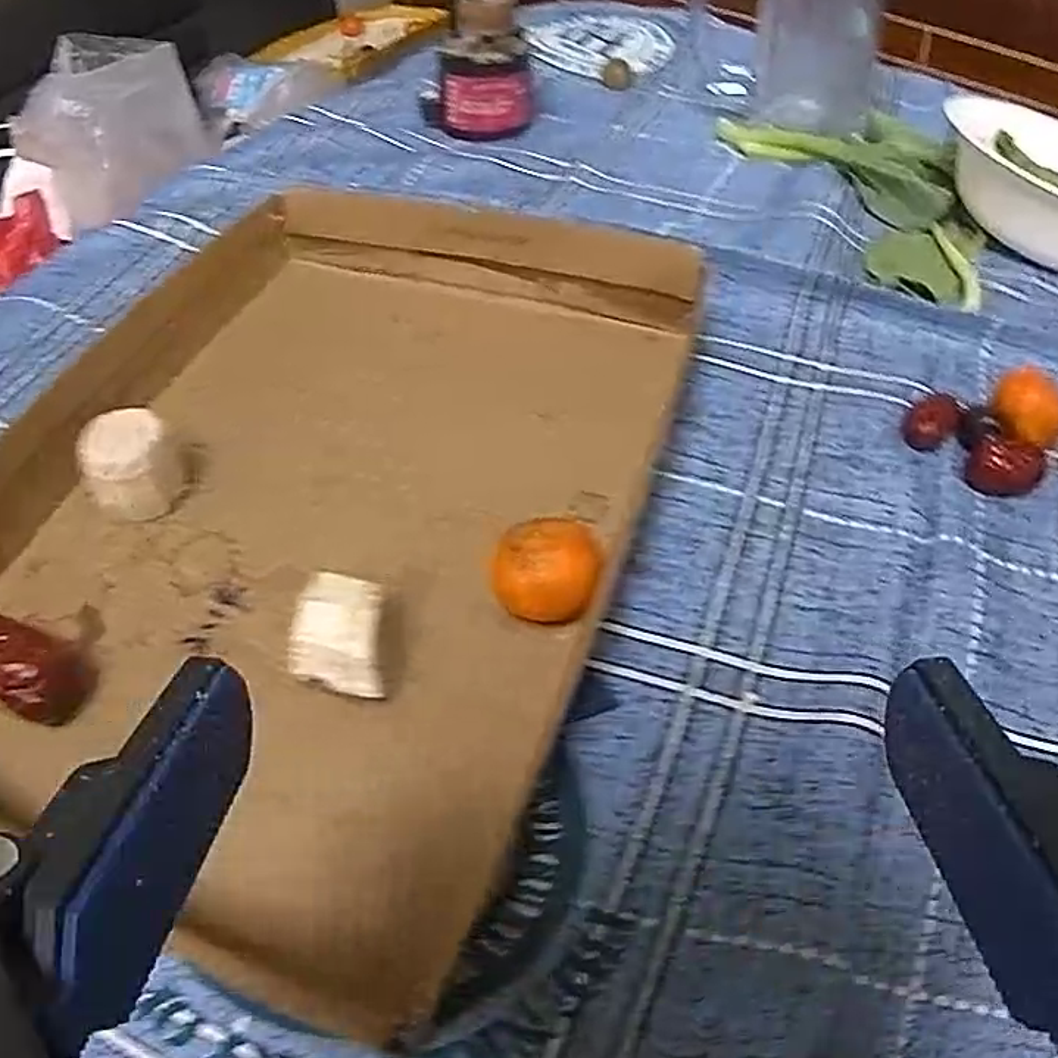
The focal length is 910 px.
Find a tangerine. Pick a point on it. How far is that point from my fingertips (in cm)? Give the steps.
Where the fingertips would meet: pixel (568, 652), depth ≈ 13.1 cm
Tangerine: pixel (546, 568), depth ≈ 25.1 cm
Forward = object depth - fingertip depth = 25.1 - 13.1 = 12.0 cm
Right of the fingertips ≈ -0.6 cm
Down from the fingertips ≈ 0.8 cm
Total distance = sqrt(forward^2 + right^2 + down^2) = sqrt(12.0^2 + (-0.6)^2 + 0.8^2) = 12.0 cm
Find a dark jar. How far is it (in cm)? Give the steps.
Location: (483, 90)
Edge pixels: (437, 65), (530, 65)
Size in pixels = 530 - 437 = 93 px
True size ≈ 5.6 cm
Distance from the camera = focal length * true size / size in pixels = 910 * 5.6 / 93 = 54.8 cm
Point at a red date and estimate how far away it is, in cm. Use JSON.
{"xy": [24, 664], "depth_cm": 21.5}
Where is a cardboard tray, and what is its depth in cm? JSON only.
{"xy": [428, 267], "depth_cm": 40.3}
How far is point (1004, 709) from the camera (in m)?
0.245
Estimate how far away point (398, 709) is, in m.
0.239
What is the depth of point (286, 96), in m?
1.032
